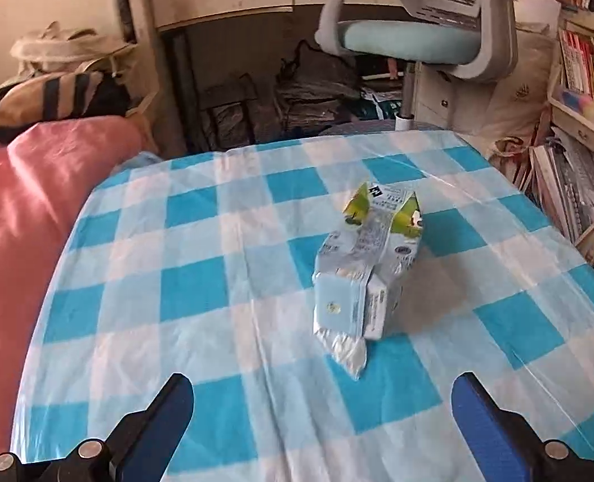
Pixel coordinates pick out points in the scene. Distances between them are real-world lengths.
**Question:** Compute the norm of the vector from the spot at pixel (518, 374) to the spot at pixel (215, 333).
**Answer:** ~8 inches

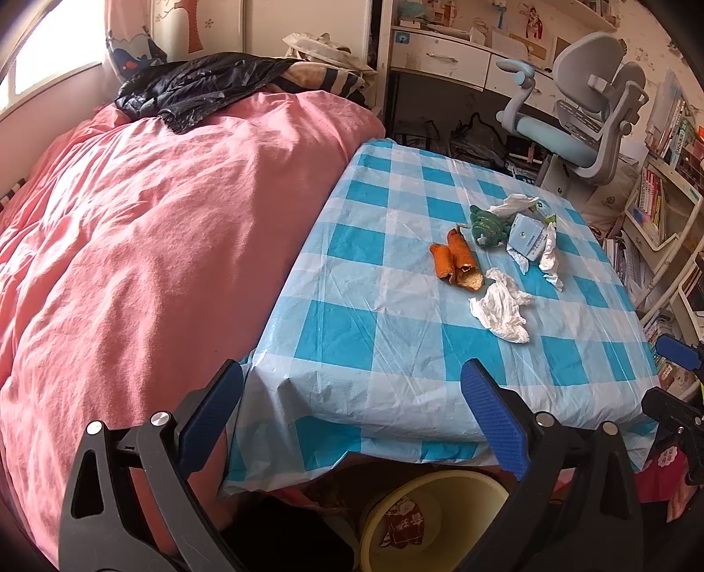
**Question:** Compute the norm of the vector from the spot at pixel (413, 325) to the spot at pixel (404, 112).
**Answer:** ~65 inches

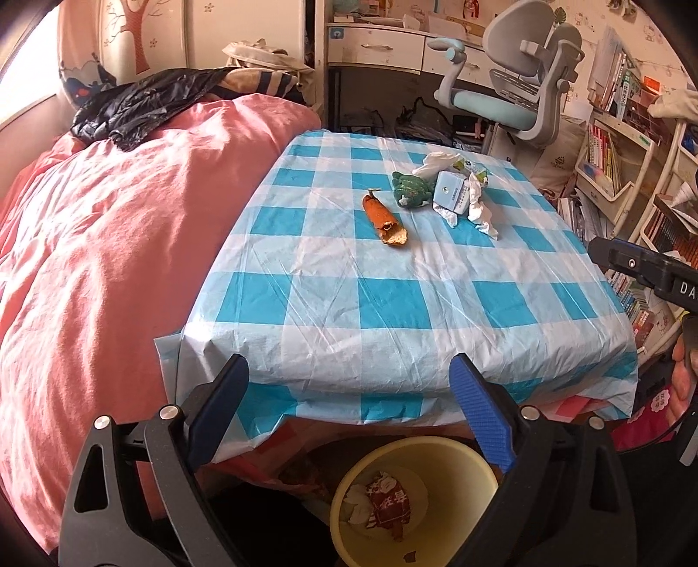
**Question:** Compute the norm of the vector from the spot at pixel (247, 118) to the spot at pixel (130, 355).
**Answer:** ~21 inches

